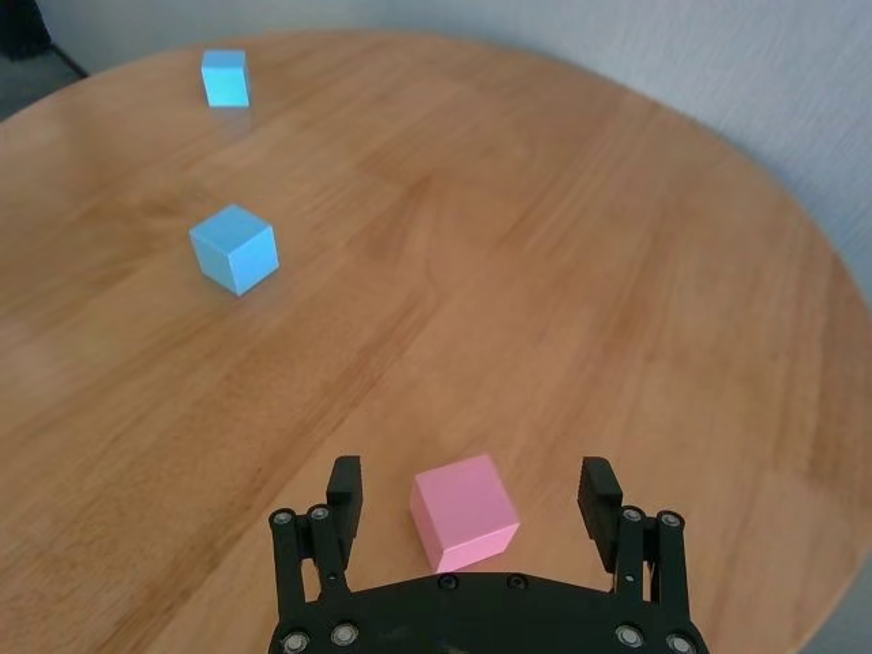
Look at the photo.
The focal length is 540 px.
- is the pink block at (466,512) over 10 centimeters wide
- no
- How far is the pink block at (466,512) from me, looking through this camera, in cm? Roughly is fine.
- 19 centimeters
